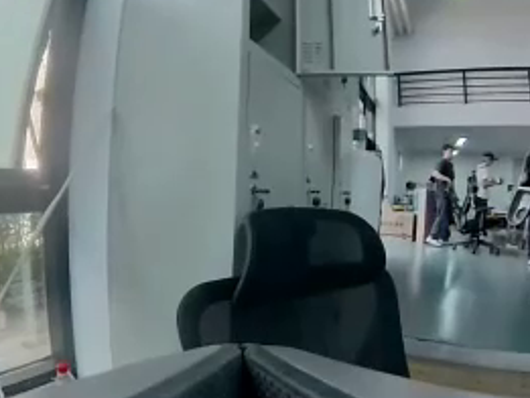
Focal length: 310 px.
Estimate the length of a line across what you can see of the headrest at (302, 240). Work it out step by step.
Physical span: about 17.0 cm
Opposite edges: (298, 208), (311, 292)
Span in pixels = sqrt((311 - 298)^2 + (292 - 208)^2) = 85 px
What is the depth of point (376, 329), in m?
0.639
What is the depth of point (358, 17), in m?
0.761
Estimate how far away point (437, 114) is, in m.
5.494
